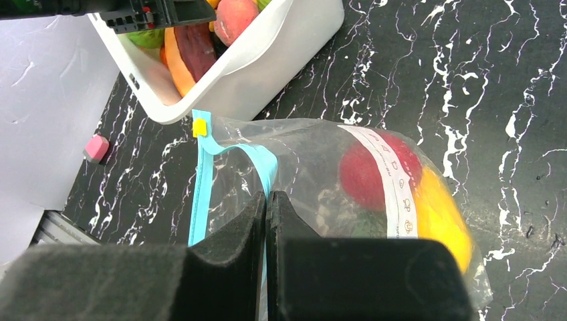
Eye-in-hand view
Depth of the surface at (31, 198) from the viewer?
620 mm
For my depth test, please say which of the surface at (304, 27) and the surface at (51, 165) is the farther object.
the surface at (51, 165)
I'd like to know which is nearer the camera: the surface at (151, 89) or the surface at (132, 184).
the surface at (151, 89)
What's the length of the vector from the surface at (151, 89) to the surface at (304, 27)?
214 mm
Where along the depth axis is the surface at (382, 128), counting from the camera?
365 mm
